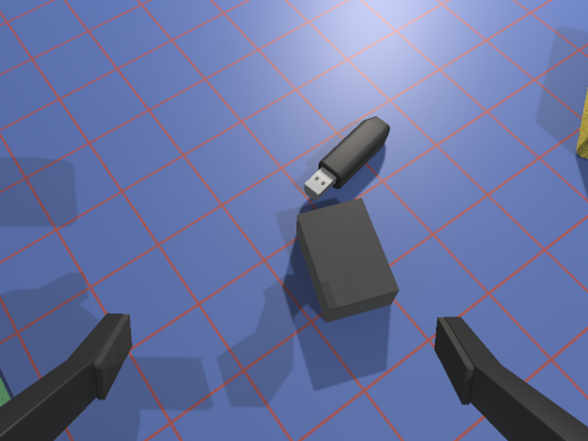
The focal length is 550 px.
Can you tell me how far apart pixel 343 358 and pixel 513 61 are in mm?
174

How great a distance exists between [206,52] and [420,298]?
163 mm

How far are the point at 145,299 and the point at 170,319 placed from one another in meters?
0.01

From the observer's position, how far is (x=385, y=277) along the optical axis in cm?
20.7

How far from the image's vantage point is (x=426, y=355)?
21.2 centimetres

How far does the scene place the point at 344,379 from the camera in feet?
0.68

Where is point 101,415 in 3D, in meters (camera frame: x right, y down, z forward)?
(-0.071, 0.072, 0.199)

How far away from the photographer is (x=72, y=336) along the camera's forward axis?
0.696 feet

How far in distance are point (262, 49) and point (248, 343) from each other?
0.15m

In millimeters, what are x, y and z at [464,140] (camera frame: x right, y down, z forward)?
(79, -37, 257)

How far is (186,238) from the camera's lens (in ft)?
0.76

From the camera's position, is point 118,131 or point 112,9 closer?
point 118,131

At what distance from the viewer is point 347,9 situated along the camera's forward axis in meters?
0.29

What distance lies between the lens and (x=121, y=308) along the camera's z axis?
218 mm

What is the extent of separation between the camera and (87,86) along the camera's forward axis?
10.56 inches
